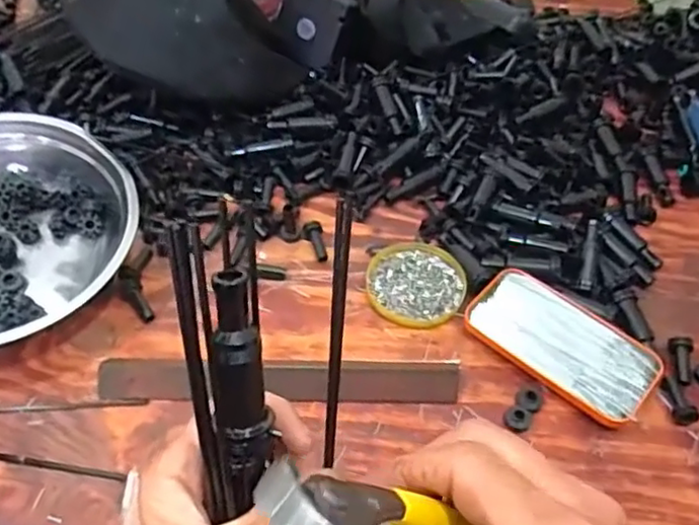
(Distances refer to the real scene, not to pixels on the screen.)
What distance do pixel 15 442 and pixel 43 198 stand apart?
0.222 m

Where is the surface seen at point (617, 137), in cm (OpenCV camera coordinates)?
(28.3, -13.2, 68.1)

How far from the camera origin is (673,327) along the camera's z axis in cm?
54.1

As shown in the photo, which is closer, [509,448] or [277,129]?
[509,448]

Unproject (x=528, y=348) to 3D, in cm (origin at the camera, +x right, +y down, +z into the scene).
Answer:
(14.2, 6.8, 51.4)

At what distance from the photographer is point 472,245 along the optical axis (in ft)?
1.914

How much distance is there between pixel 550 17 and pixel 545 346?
0.529m

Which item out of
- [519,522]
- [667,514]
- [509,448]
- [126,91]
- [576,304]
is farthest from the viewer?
[126,91]

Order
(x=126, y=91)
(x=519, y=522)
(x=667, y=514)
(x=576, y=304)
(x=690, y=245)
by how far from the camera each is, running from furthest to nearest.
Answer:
(x=126, y=91) > (x=690, y=245) > (x=576, y=304) > (x=667, y=514) > (x=519, y=522)

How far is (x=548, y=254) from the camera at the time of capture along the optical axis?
569 mm

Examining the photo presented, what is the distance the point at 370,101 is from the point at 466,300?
0.822ft

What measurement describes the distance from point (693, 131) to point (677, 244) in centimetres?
13.5

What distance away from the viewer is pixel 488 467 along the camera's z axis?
215mm

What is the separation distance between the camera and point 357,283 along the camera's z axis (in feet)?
1.831

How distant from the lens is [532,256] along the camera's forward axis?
574mm

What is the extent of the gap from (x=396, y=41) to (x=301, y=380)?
0.381 meters

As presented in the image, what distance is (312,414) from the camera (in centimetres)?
48.3

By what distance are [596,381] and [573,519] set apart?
0.313m

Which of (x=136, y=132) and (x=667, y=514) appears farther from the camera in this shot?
(x=136, y=132)

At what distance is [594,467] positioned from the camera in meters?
0.459

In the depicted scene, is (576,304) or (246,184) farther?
(246,184)

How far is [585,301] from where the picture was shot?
538mm

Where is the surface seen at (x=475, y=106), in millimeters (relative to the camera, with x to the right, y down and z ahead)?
(137, -169, 703)
